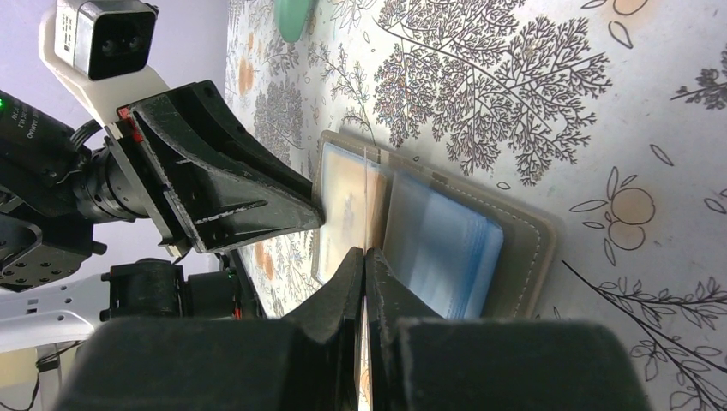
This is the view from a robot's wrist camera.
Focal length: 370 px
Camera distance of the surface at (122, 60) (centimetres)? The surface at (122, 60) lies at roughly 21.4 cm from the camera.
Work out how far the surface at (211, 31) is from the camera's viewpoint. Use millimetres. The surface at (211, 31) is at a depth of 605 mm.
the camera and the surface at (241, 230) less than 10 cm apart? No.
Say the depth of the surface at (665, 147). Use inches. The depth of the surface at (665, 147) is 3.5 in.
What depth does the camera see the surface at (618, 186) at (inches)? The surface at (618, 186) is at a depth of 3.8 in.
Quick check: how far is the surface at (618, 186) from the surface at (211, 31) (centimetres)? The 3D distance between the surface at (618, 186) and the surface at (211, 31) comes to 66.6 cm.
